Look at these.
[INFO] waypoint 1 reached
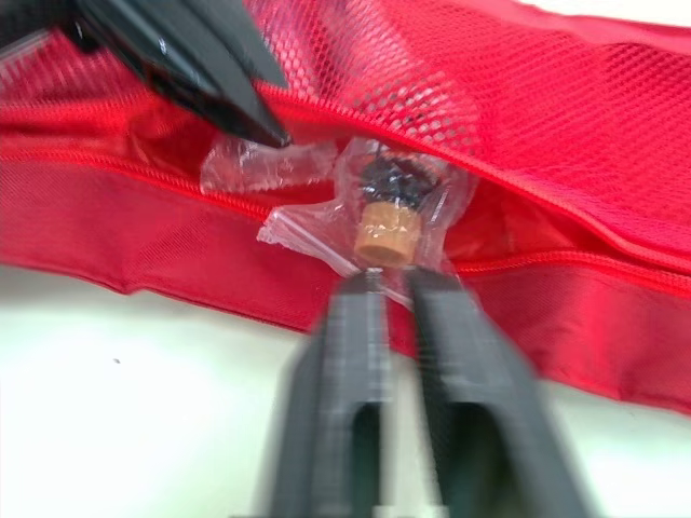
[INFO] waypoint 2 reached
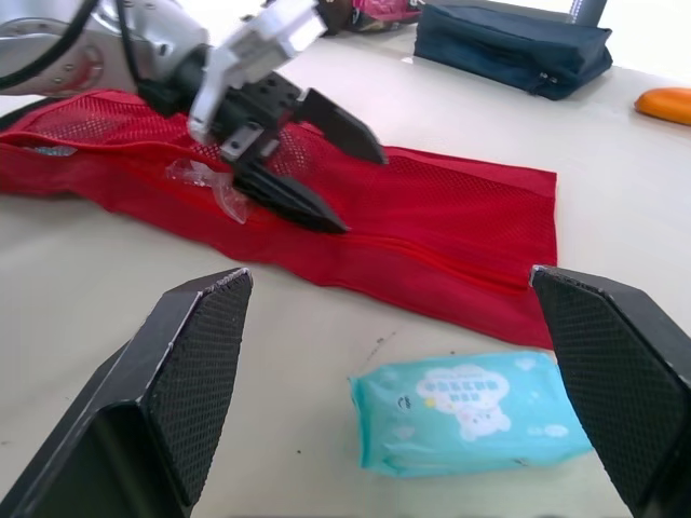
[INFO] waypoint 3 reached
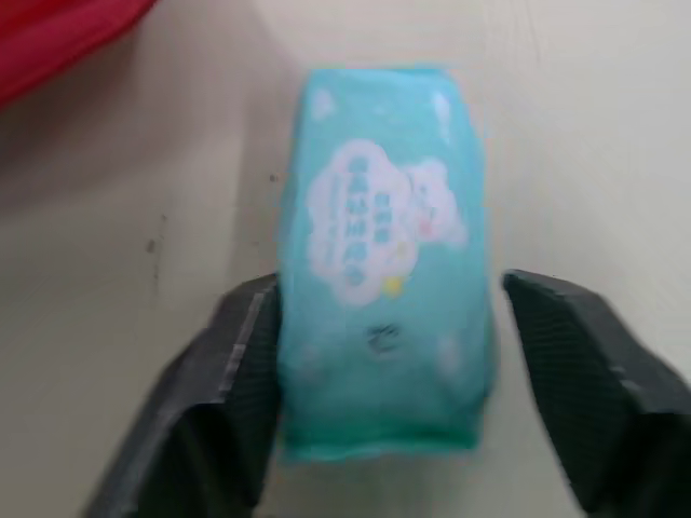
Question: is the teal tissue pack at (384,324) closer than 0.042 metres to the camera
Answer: no

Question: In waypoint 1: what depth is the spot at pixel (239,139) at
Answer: about 0.129 metres

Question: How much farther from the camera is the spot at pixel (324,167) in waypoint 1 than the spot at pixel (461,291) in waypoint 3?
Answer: 0.043 metres

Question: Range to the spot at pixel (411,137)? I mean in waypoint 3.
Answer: about 0.096 metres

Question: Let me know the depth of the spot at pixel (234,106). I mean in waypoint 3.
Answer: about 0.139 metres

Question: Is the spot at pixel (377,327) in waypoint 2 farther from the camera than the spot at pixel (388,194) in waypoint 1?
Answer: yes

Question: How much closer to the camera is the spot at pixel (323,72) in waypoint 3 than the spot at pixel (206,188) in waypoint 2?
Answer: 0.189 metres

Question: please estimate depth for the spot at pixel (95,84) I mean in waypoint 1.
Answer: about 0.140 metres

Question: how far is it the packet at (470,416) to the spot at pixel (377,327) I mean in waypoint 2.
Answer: about 0.075 metres

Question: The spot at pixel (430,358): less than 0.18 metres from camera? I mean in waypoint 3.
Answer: yes

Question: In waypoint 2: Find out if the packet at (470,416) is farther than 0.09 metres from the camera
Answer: yes

